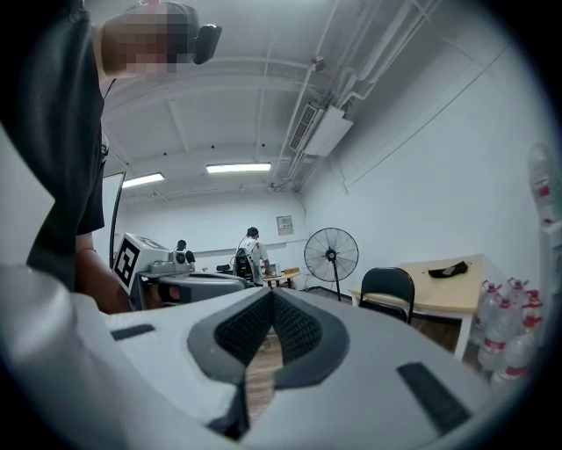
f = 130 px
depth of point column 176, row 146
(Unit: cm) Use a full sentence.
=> Along the camera's viewing axis, point column 176, row 146 is 224.1 cm out.
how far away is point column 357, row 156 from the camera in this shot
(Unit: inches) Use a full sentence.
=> Looking through the camera, point column 357, row 156 is about 76.1 in away.
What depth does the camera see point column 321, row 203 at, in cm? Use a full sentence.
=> From the viewpoint of this photo, point column 321, row 203 is 323.4 cm away.
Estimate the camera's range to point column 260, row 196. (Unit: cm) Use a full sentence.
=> Point column 260, row 196 appears at a camera distance of 406.4 cm.
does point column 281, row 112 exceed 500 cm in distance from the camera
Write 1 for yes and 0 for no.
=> 0
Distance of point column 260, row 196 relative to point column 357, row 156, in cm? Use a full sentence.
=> Measured in 3D, the distance from point column 357, row 156 to point column 260, row 196 is 285.8 cm.
